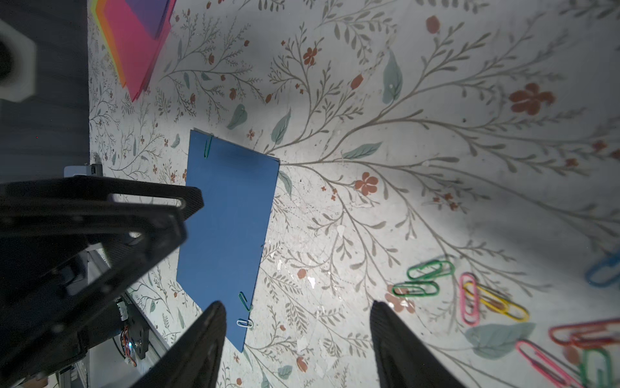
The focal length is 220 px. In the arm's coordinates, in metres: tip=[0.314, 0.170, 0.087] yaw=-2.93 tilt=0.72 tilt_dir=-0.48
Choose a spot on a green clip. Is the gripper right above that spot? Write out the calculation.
Green clip: at (207, 148)
Spot straight below the gripper: (361, 261)
Offset right in the picture ~ -0.188 m
Offset up in the picture ~ 0.092 m
Picture right, in the arm's axes = (cos(yaw), sin(yaw)) = (cos(-2.93), sin(-2.93)) = (-0.978, -0.210)
Picture up, in the arm's axes = (-sin(yaw), cos(yaw)) = (0.210, -0.978)
Move = offset right * picture right + offset up * picture up = -0.188 * (-0.978, -0.210) + 0.092 * (0.210, -0.978) = (0.203, -0.050) m
Goal = tip + move = (0.314, 0.170) + (0.203, -0.050) = (0.517, 0.120) m
Length of the move = sqrt(0.203**2 + (-0.050)**2) = 0.209 m
Lined up (within 0.02 m)? 0.209 >= 0.02, so no
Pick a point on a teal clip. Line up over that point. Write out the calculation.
Teal clip: at (244, 301)
Spot straight below the gripper: (361, 261)
Offset right in the picture ~ -0.130 m
Offset up in the picture ~ -0.067 m
Picture right, in the arm's axes = (cos(yaw), sin(yaw)) = (cos(-2.93), sin(-2.93)) = (-0.978, -0.210)
Picture up, in the arm's axes = (-sin(yaw), cos(yaw)) = (0.210, -0.978)
Move = offset right * picture right + offset up * picture up = -0.130 * (-0.978, -0.210) + (-0.067) * (0.210, -0.978) = (0.113, 0.093) m
Goal = tip + move = (0.314, 0.170) + (0.113, 0.093) = (0.427, 0.263) m
Length of the move = sqrt(0.113**2 + 0.093**2) = 0.146 m
Lined up before moving (within 0.02 m)? 0.146 >= 0.02, so no
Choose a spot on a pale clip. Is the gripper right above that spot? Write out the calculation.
Pale clip: at (244, 323)
Spot straight below the gripper: (361, 261)
Offset right in the picture ~ -0.132 m
Offset up in the picture ~ -0.092 m
Picture right, in the arm's axes = (cos(yaw), sin(yaw)) = (cos(-2.93), sin(-2.93)) = (-0.978, -0.210)
Picture up, in the arm's axes = (-sin(yaw), cos(yaw)) = (0.210, -0.978)
Move = offset right * picture right + offset up * picture up = -0.132 * (-0.978, -0.210) + (-0.092) * (0.210, -0.978) = (0.110, 0.118) m
Goal = tip + move = (0.314, 0.170) + (0.110, 0.118) = (0.424, 0.288) m
Length of the move = sqrt(0.110**2 + 0.118**2) = 0.161 m
Lined up (within 0.02 m)? 0.161 >= 0.02, so no
